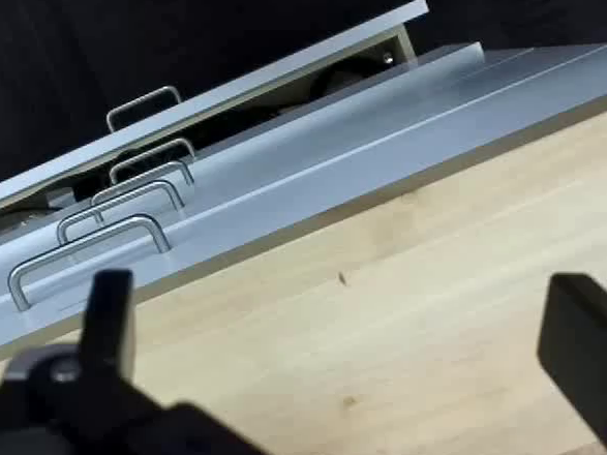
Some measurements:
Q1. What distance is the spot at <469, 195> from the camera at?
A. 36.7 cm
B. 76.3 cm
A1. A. 36.7 cm

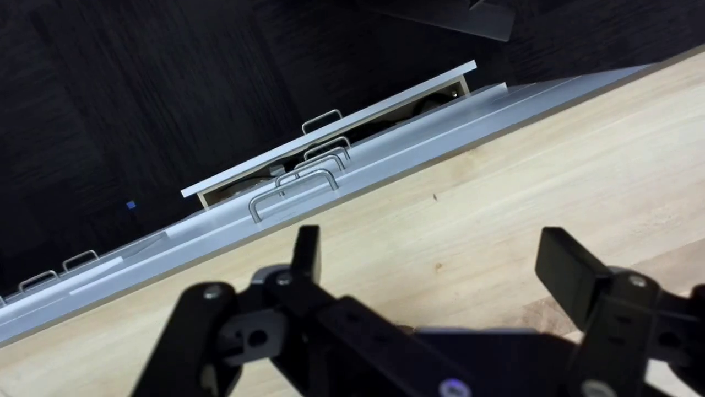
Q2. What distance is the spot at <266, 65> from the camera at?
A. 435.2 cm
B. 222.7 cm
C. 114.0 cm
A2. C. 114.0 cm

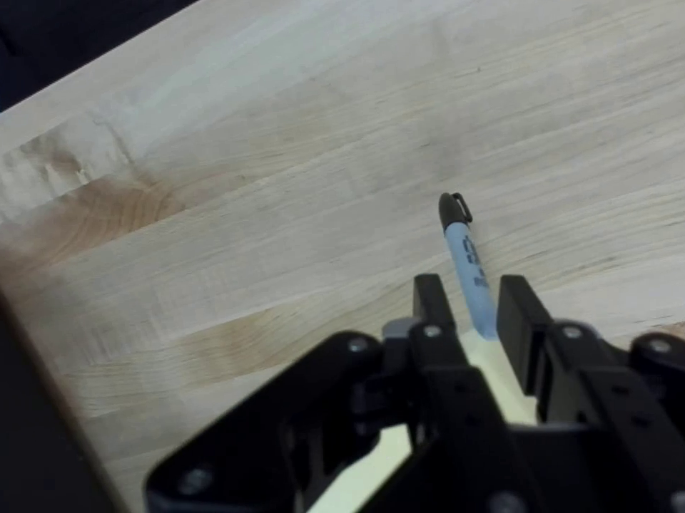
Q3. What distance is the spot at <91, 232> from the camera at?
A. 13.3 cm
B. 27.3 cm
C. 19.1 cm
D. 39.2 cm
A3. D. 39.2 cm

